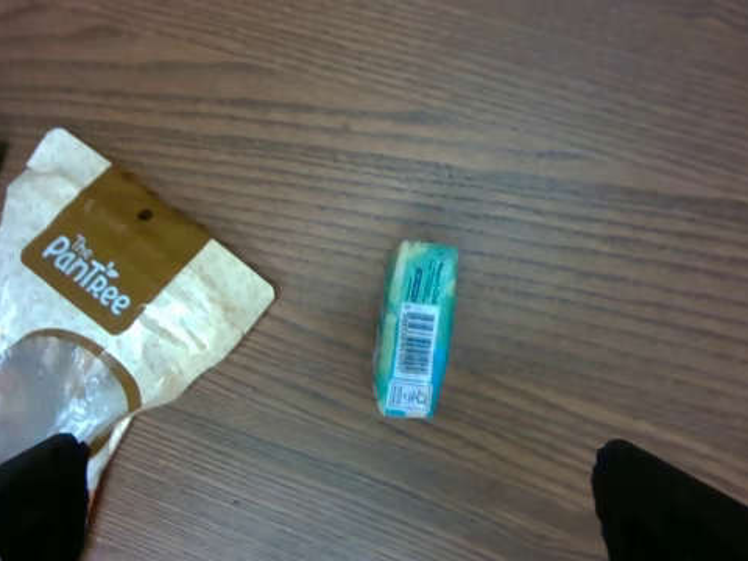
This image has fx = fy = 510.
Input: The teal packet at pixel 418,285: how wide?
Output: 3.0 cm.
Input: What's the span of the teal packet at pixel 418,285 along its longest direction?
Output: 7.3 cm.
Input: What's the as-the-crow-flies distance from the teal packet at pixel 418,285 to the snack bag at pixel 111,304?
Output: 14.7 cm.
